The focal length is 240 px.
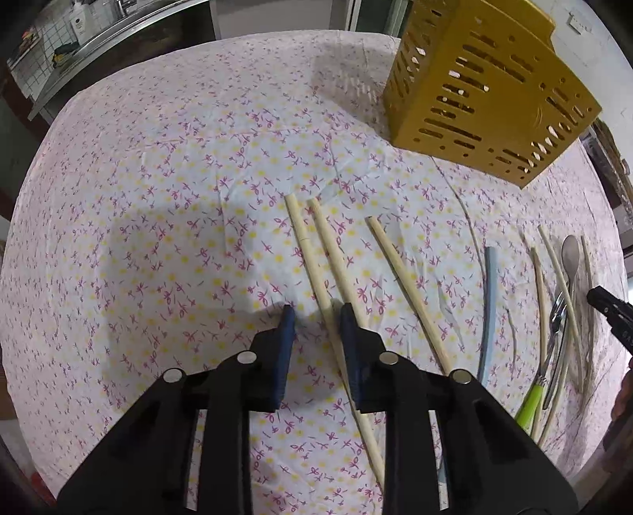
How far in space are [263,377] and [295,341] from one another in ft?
0.17

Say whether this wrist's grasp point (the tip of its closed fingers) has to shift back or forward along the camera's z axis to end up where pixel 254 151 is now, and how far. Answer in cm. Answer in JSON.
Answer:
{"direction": "forward", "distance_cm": 1.9}

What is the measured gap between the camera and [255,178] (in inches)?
5.66

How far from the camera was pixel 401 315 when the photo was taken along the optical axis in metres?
0.13

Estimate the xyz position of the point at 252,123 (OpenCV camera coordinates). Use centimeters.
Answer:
(-4.6, -9.5, 15.7)

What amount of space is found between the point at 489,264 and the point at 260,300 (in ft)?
0.50

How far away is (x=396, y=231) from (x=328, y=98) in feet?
0.40

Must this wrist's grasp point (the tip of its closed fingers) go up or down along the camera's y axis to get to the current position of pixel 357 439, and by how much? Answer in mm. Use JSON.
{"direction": "down", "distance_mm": 68}

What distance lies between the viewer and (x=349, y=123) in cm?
16.4

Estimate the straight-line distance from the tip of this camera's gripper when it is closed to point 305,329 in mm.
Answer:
11

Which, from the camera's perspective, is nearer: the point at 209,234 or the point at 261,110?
the point at 209,234

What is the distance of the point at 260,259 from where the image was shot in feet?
0.43

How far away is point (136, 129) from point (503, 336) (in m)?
0.34

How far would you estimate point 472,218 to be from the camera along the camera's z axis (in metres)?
0.15

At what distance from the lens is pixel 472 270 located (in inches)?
5.46

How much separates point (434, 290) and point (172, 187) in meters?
0.18

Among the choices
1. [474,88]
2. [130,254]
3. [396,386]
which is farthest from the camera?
[130,254]

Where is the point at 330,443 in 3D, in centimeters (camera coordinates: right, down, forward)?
(0.8, 10.4, 10.4)

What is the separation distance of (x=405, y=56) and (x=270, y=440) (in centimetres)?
26.0

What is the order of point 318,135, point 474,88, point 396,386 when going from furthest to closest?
point 318,135, point 474,88, point 396,386

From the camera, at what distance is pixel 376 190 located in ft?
0.49

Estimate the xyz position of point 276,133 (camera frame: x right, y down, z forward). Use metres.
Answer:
(-0.028, -0.083, 0.155)

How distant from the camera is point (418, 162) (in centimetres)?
16.0

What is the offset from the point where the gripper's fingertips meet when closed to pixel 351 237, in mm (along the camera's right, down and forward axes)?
(20, -44, 8)

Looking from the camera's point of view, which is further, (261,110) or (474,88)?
(261,110)

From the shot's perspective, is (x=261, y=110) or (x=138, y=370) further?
(x=261, y=110)

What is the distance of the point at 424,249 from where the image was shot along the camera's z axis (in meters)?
0.14
